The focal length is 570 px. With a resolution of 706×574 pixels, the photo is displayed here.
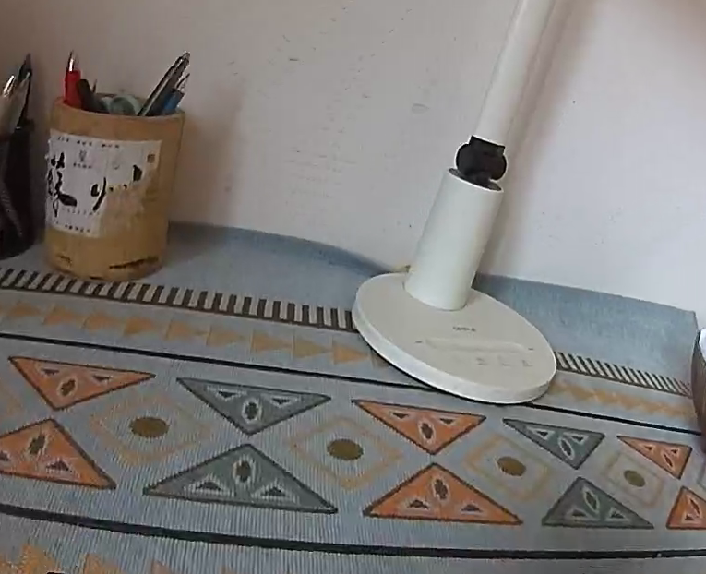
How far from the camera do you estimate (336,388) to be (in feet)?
1.084

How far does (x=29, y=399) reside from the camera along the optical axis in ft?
0.830

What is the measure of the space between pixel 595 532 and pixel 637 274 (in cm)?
34.3

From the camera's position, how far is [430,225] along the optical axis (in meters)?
0.422

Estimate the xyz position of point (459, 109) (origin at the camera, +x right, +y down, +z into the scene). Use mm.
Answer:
(86, -149, 448)

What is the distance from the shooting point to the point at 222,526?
216 mm

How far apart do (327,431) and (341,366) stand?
0.067 meters

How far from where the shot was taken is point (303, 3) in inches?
15.69

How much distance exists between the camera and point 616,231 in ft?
1.686

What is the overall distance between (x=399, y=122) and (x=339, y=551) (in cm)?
33.8

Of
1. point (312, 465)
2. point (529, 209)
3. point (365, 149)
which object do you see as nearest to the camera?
point (312, 465)

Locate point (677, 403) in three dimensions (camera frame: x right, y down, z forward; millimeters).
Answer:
(298, 91, 451)

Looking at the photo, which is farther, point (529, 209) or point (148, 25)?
point (529, 209)

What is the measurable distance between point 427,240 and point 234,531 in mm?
269

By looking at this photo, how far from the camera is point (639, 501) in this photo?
1.004 feet

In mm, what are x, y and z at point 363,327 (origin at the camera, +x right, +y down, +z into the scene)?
(7, 27, 382)

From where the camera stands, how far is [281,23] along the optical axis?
15.87 inches

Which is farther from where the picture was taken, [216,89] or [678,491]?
[216,89]

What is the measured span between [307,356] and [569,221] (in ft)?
0.974

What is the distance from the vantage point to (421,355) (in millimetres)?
357

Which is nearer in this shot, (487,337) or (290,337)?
(290,337)

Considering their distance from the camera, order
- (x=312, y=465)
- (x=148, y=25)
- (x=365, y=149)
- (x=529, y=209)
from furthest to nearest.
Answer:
1. (x=529, y=209)
2. (x=365, y=149)
3. (x=148, y=25)
4. (x=312, y=465)

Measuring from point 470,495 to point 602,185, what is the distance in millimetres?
345
